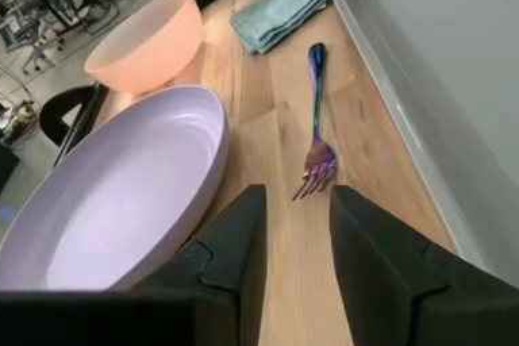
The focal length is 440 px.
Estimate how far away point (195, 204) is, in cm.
30.5
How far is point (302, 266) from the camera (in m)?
0.248
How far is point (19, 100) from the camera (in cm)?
449.9
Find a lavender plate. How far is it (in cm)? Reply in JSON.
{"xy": [115, 208], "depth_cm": 40.4}
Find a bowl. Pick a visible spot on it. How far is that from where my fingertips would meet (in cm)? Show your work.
Where the fingertips would meet: pixel (304, 208), depth ~ 11.0 cm
Bowl: pixel (142, 54), depth ~ 53.4 cm
Forward = object depth - fingertip depth = 53.4 - 11.0 = 42.4 cm
Right of the fingertips ~ -15.9 cm
Down from the fingertips ~ -11.4 cm
Distance = sqrt(forward**2 + right**2 + down**2) = sqrt(42.4**2 + (-15.9)**2 + (-11.4)**2) = 46.7 cm
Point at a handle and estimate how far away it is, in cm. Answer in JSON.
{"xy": [319, 49], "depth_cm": 40.6}
